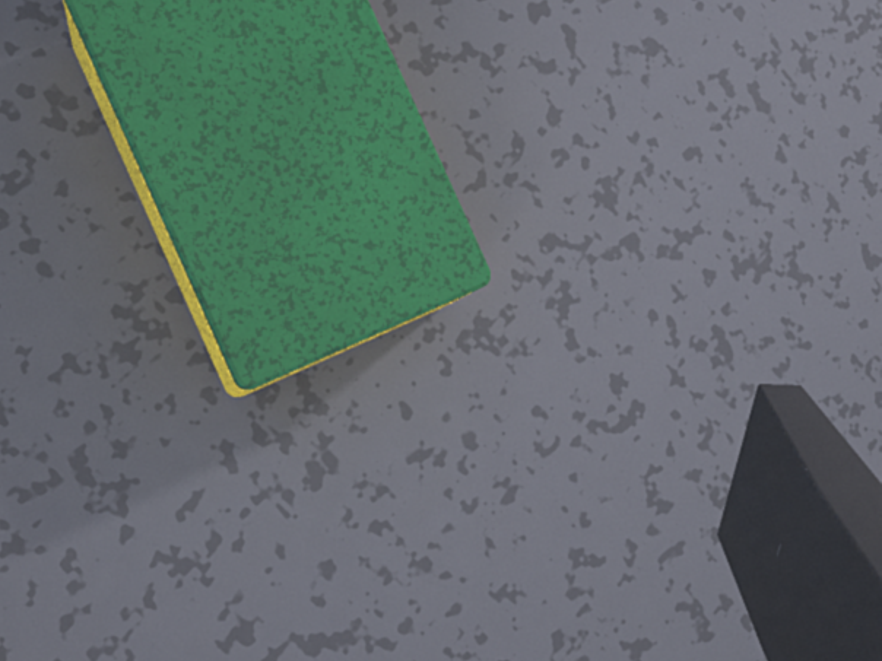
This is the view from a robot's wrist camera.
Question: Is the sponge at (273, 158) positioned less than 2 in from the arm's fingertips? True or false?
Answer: false

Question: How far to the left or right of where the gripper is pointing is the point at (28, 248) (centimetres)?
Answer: 8 cm to the left

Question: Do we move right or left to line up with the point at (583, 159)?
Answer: right

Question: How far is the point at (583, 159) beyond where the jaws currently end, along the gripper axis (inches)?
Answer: around 6 in

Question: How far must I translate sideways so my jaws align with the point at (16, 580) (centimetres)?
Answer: 8 cm to the left

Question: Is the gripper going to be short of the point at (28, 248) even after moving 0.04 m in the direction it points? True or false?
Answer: true

